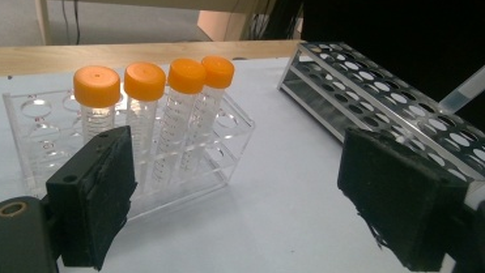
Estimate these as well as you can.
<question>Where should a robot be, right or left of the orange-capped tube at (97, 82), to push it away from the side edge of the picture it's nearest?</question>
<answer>left</answer>
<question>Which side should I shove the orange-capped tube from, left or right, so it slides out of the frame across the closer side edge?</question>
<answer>right</answer>
